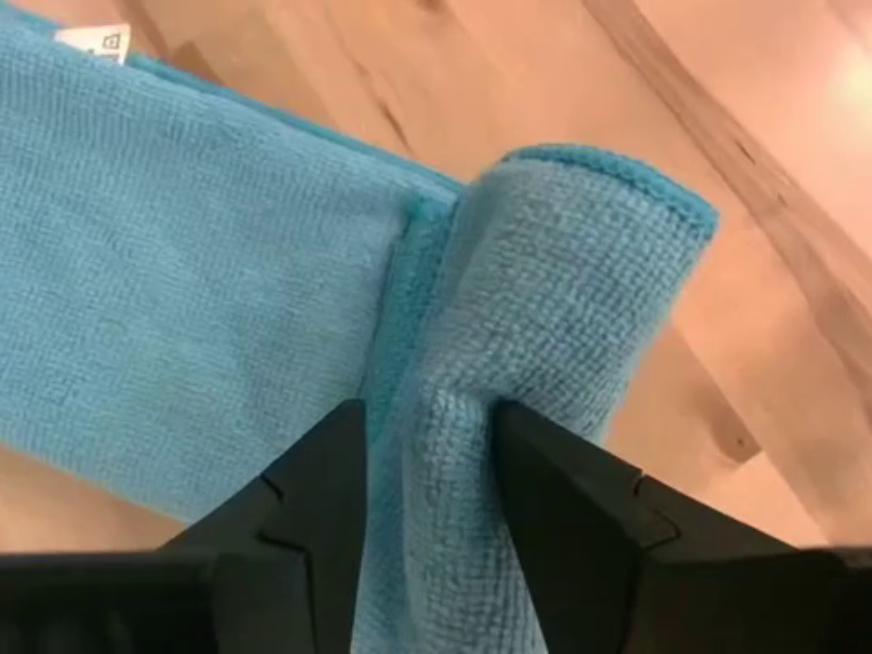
<question>Ignoring left-right and up-down, how far ahead of the fingers along the tool axis is the towel @ (x=102, y=273) (centimetres)?</question>
<answer>4.8 cm</answer>
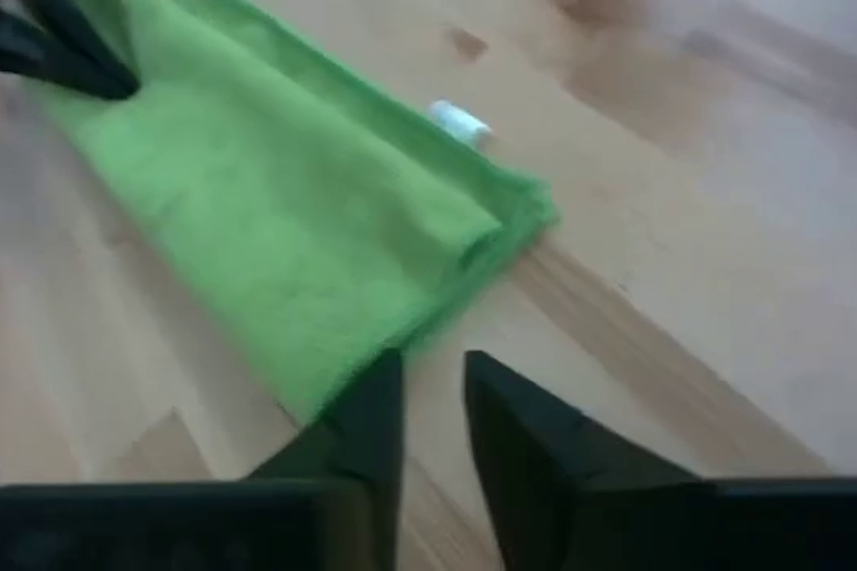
<question>Ignoring left-right and up-down, how far ahead of the fingers along the tool axis is the small white scrap @ (x=459, y=122) (centimetres)?</question>
<answer>10.1 cm</answer>
